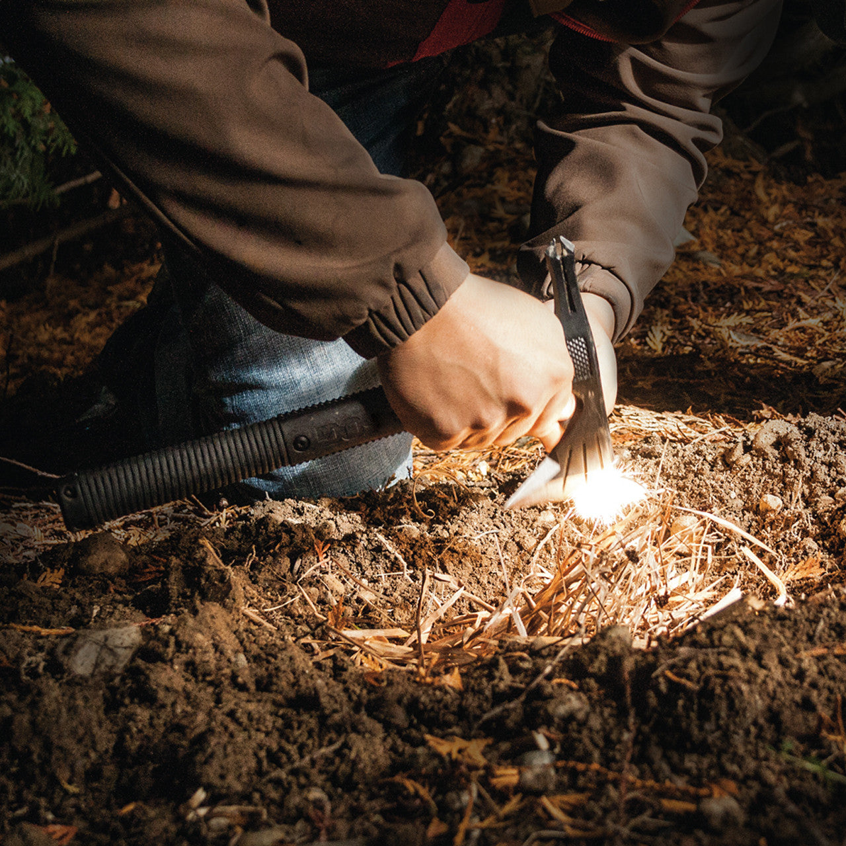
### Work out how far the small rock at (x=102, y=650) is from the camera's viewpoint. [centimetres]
Estimated at 42.7cm.

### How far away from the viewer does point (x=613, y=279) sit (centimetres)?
Depth: 58.6cm.

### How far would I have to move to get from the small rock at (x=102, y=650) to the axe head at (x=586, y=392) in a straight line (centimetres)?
roughly 28.3cm

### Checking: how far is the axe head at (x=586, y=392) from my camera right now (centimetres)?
Approximately 51.3cm.

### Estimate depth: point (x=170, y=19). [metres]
Roughly 0.401m from the viewpoint.

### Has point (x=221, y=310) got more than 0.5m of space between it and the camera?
yep

